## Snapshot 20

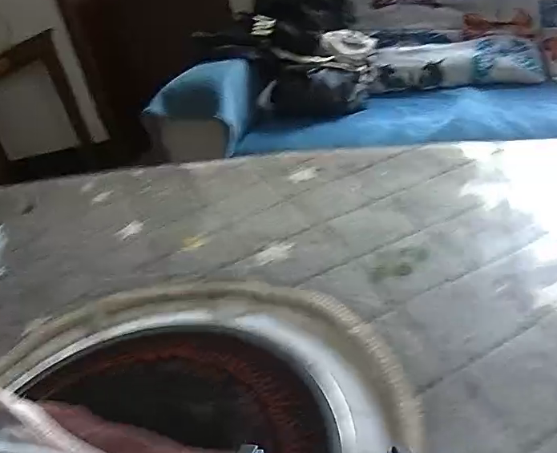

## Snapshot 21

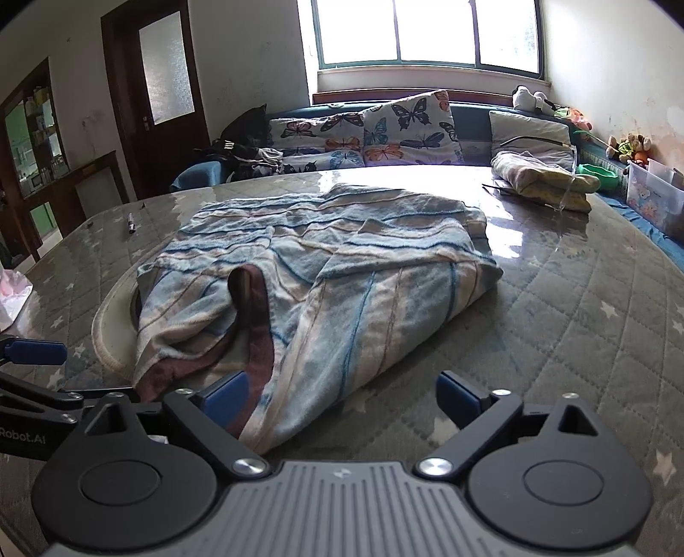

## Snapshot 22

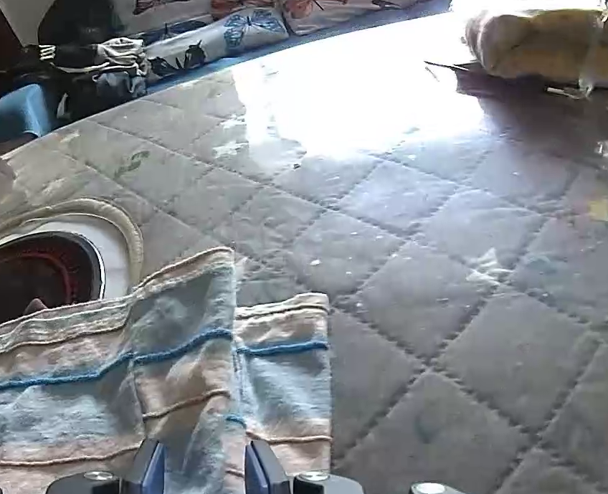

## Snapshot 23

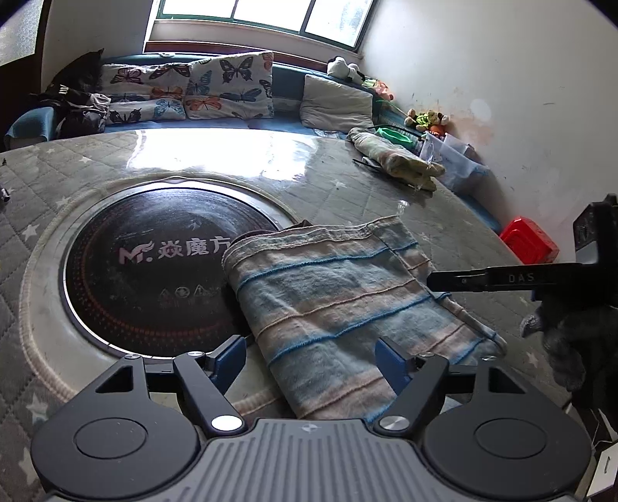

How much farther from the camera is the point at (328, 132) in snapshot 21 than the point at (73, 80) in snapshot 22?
0.244m

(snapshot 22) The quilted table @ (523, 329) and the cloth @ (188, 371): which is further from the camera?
the quilted table

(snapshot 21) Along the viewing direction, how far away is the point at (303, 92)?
1.804m

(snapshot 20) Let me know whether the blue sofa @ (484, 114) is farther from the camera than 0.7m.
yes

